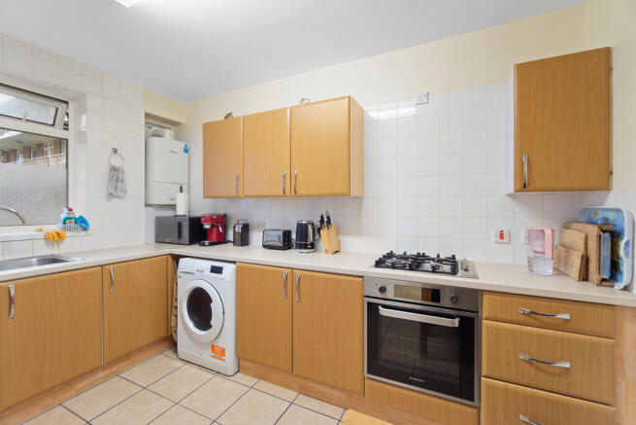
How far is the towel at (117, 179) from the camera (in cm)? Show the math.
Opposite edges: (117, 166), (117, 198)
True size ≈ 30.3 cm
Apparent size = 198 − 166 = 32 px
Focal length ≈ 260 px
Depth = focal length × true size ÷ apparent size = 260 × 30.3 ÷ 32 = 246.2 cm
